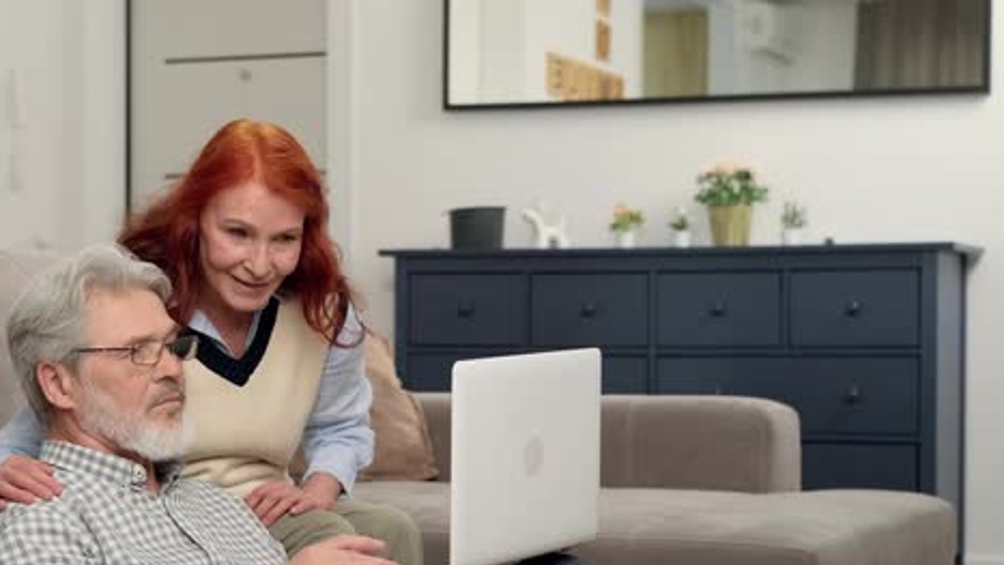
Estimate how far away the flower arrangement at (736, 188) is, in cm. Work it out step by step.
Edges: (695, 191), (769, 189)
Actual size: about 20.7 cm
Size in pixels = sqrt((769 - 695)^2 + (191 - 189)^2) = 74 px
Focal length: about 2050 px
Distance from the camera = focal length * actual size / size in pixels = 2050 * 20.7 / 74 = 573.4 cm
